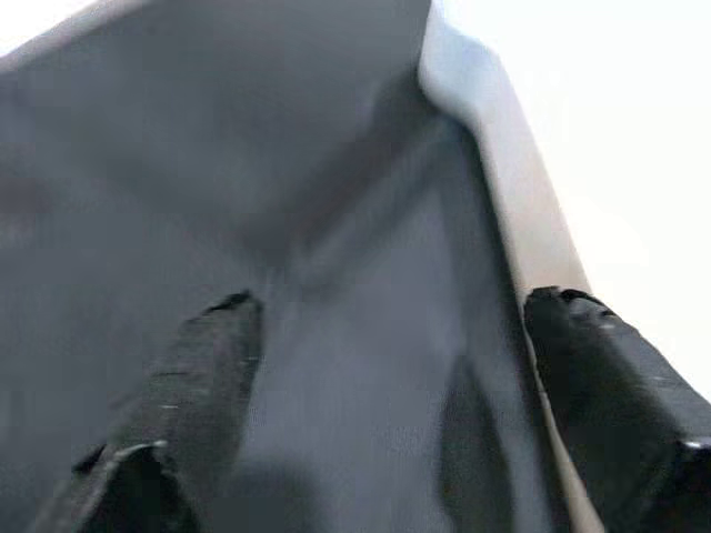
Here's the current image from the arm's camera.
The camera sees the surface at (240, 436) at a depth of 76 millimetres.
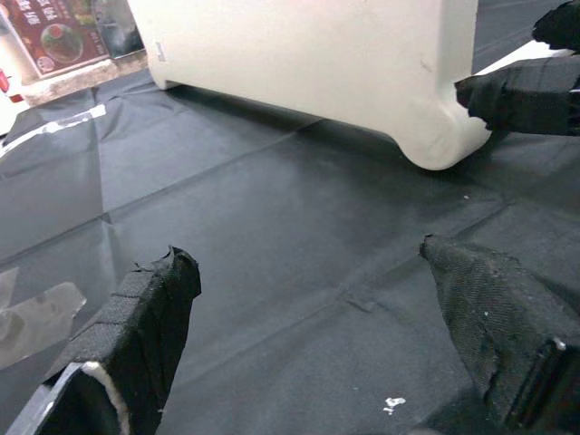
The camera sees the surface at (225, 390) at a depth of 186 millimetres.
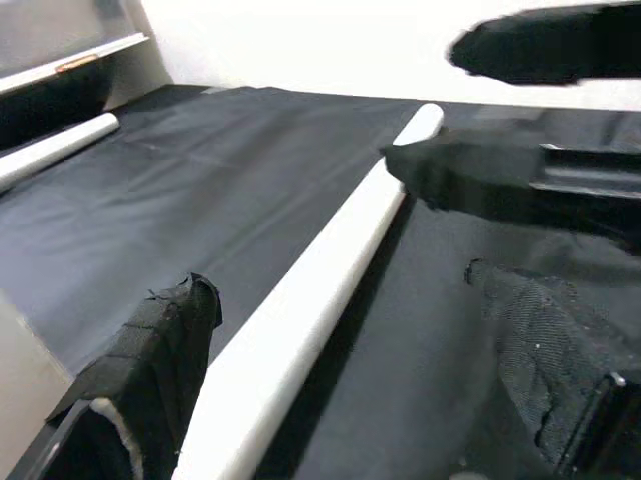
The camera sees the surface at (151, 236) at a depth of 380 millimetres.
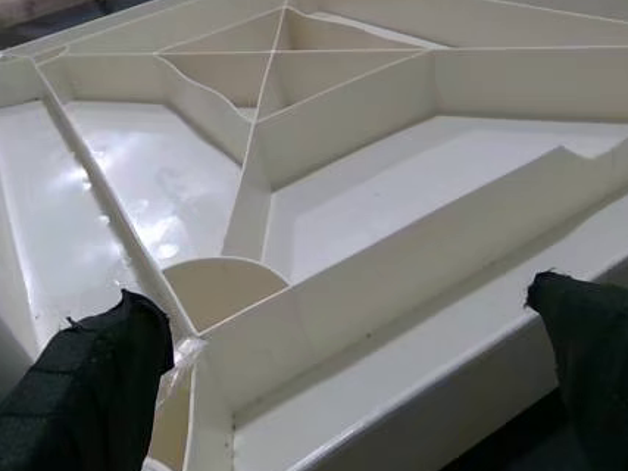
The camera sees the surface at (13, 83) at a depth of 485 millimetres.
